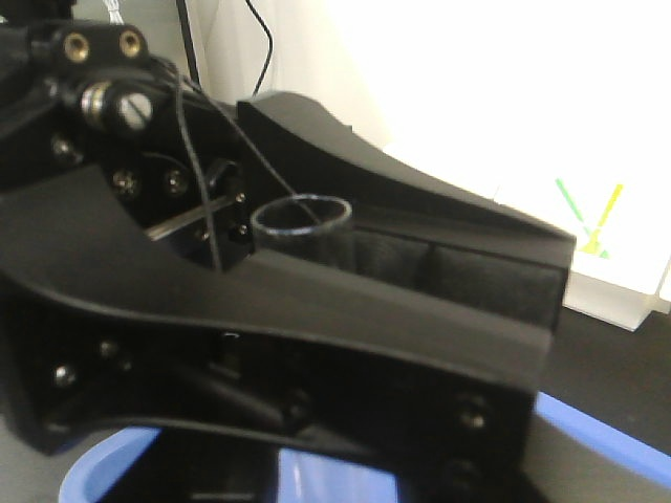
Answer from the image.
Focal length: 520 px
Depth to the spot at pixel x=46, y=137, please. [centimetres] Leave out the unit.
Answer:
9.1
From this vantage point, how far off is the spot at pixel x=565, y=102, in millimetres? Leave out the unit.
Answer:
631
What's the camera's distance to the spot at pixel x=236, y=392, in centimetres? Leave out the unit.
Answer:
7.5
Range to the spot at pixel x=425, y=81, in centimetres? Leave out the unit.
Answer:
77.3
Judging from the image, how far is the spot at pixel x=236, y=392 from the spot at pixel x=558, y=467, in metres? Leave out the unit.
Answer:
0.045
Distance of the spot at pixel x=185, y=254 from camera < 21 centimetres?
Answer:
yes
